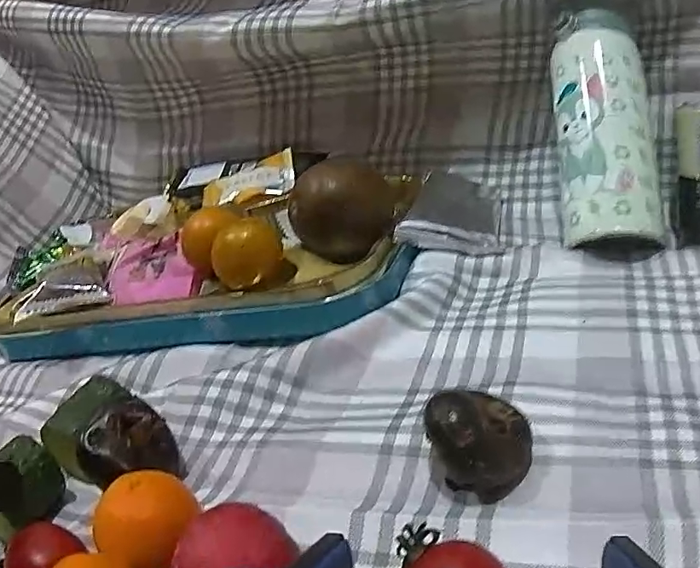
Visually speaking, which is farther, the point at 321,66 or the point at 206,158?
the point at 206,158

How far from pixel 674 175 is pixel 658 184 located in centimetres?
2.6

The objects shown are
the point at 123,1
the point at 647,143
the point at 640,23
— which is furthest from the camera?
the point at 123,1

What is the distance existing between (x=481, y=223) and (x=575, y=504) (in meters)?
0.237

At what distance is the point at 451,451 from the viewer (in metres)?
0.202

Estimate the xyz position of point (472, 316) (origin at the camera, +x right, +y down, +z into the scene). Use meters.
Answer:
(0.062, 0.016, 0.321)

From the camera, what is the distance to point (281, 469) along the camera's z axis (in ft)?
0.799

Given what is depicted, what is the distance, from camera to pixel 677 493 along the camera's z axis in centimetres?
18.4

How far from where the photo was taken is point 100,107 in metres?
0.558

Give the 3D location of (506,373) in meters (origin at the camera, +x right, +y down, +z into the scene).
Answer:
(0.068, 0.039, 0.270)

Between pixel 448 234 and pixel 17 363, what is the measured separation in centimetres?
30.0

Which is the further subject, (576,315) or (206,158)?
(206,158)

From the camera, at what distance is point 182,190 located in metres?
0.523

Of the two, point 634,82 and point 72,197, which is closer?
point 634,82

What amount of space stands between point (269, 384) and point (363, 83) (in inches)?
11.29

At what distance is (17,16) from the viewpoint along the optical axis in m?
0.502

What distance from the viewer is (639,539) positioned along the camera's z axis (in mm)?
172

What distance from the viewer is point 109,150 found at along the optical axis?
560 mm

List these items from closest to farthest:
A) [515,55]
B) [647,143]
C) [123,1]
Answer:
[647,143], [515,55], [123,1]

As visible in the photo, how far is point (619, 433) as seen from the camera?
0.220 meters

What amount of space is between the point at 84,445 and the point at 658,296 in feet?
0.910

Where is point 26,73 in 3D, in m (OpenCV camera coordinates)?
(-0.330, -0.218, 0.555)

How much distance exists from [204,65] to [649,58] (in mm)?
332
